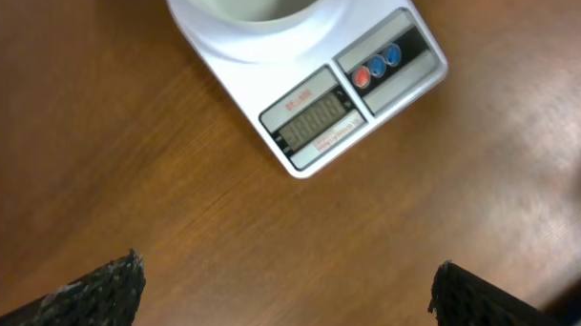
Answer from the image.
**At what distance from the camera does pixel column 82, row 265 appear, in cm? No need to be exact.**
Somewhere near 27 centimeters.

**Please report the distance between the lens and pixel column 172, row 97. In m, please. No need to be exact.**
It's roughly 0.26 meters from the lens.

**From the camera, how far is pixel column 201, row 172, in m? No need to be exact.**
Roughly 0.26 meters from the viewpoint.

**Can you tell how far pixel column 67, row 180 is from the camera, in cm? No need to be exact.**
Looks like 27 centimeters.

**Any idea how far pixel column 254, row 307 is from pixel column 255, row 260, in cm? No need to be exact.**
About 4 centimeters apart.

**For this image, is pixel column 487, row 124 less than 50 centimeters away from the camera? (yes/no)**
Yes.

